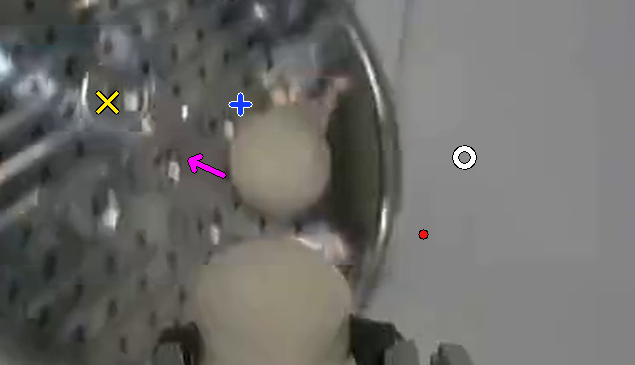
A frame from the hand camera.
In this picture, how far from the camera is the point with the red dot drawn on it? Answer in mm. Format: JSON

{"value_mm": 641}

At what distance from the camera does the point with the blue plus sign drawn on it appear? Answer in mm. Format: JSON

{"value_mm": 392}

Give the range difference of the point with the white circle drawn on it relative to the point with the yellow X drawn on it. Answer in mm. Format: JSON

{"value_mm": 334}

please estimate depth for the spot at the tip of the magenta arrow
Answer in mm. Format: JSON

{"value_mm": 365}

